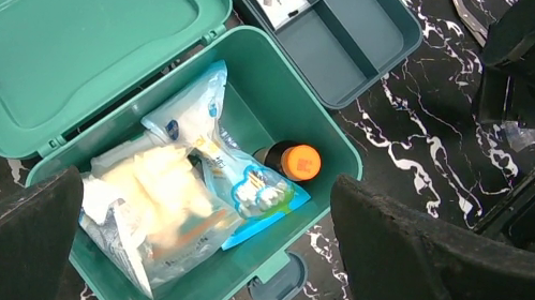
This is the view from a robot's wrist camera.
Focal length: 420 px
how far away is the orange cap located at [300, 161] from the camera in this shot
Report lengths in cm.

About 34.3 cm

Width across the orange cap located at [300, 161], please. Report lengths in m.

About 0.032 m

